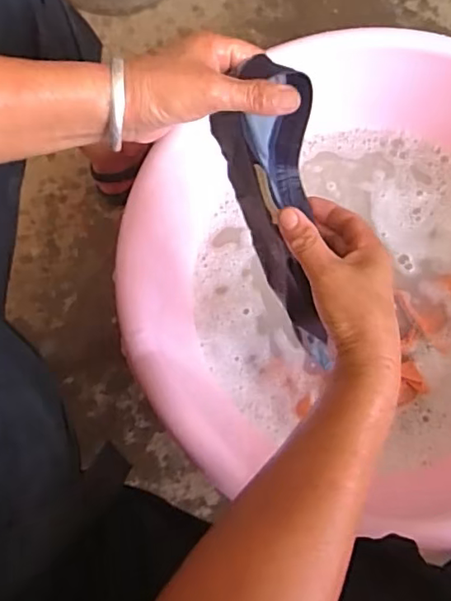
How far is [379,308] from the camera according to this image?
375mm

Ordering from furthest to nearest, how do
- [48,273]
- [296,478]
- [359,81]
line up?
1. [48,273]
2. [359,81]
3. [296,478]

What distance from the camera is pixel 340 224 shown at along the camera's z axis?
44.1 centimetres

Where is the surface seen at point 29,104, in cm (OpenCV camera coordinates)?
(-12.0, -12.3, 34.7)

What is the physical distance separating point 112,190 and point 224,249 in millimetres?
195

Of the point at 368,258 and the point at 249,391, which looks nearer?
the point at 368,258

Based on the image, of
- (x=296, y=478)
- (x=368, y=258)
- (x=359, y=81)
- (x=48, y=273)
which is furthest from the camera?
(x=48, y=273)

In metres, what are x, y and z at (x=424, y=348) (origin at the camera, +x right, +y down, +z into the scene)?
(0.250, 0.057, 0.693)

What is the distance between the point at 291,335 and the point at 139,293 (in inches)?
8.32

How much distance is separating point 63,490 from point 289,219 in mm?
238

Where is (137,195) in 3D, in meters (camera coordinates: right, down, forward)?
(-0.096, -0.119, 0.625)

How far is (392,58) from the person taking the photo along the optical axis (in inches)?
25.85

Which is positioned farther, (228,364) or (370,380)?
(228,364)

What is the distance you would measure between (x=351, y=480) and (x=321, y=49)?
541 millimetres

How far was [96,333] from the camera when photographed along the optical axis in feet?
2.690

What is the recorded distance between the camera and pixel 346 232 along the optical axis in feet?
1.417

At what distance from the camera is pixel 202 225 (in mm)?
752

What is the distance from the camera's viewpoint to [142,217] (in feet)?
2.048

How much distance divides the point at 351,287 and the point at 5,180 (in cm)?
33.0

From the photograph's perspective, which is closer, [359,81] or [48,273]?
[359,81]

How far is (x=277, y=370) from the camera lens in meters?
0.712

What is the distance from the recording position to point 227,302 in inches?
29.11

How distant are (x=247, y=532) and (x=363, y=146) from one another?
58.4 cm
